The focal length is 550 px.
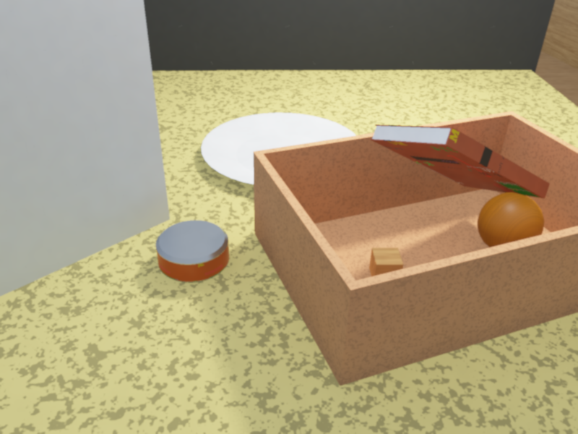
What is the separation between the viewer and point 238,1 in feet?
3.766

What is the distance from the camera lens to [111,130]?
62.0 centimetres

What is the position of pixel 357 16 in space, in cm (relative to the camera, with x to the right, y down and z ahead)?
(14.7, -43.3, 118.2)

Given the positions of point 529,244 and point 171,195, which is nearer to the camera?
point 529,244

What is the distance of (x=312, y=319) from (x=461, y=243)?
0.256 metres

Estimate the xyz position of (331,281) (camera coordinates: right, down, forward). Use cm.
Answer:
(3.8, 5.8, 48.8)

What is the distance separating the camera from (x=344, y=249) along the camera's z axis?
2.253ft

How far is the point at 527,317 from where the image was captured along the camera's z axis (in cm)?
57.4

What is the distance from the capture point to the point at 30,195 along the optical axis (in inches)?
22.97

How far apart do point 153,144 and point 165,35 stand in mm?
600

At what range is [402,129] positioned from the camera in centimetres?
60.9

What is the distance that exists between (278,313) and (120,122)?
28.0 centimetres

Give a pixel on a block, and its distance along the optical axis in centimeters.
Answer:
[385, 260], 62.1 centimeters

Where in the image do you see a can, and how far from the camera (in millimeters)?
(192, 251), 626 millimeters

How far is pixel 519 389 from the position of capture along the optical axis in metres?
0.518

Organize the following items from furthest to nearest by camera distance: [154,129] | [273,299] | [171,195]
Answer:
[171,195] > [154,129] > [273,299]

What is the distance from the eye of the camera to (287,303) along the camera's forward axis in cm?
60.9

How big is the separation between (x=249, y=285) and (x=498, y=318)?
0.885ft

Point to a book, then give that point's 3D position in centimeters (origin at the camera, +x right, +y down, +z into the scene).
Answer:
(459, 158), at (18.2, -6.2, 58.5)

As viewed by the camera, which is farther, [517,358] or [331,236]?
[331,236]
